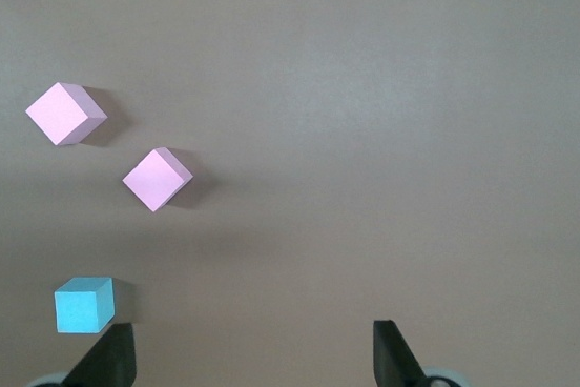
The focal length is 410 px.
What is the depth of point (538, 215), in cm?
60.4
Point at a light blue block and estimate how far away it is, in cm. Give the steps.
Location: (84, 302)
Edge pixels: (84, 278), (84, 332)
Apparent span = 332 - 278 = 54 px
True span ≈ 7.8 cm
Distance from the camera = focal length × true span / apparent span = 410 × 7.8 / 54 = 59.2 cm
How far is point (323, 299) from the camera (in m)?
0.63
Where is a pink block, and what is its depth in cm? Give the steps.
Location: (65, 113)
Edge pixels: (47, 92), (86, 136)
Apparent span = √((86 - 47)² + (136 - 92)²) = 59 px
True span ≈ 7.6 cm
Distance from the camera = focal length × true span / apparent span = 410 × 7.6 / 59 = 52.8 cm
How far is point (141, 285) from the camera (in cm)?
62.5
